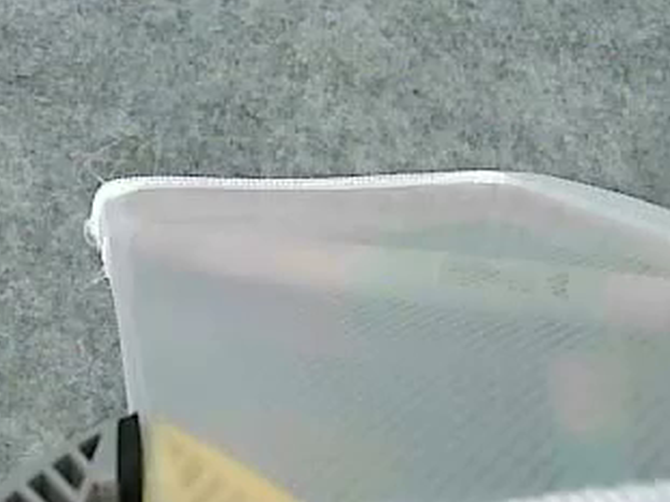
<question>6 in: is point 587,16 farther than that from the camera?
(A) Yes (B) No</question>
<answer>A</answer>
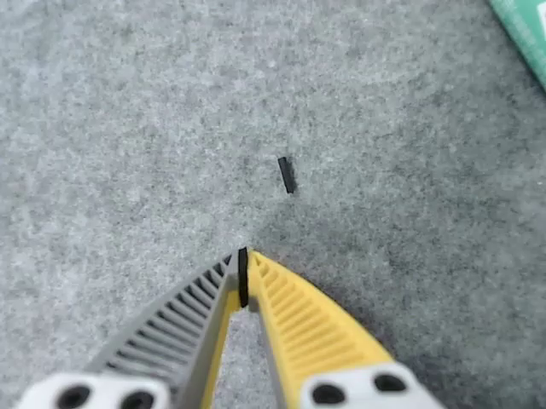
<question>10 in: is point 159,102 farther than that from the camera?
(A) No (B) Yes</question>
<answer>A</answer>
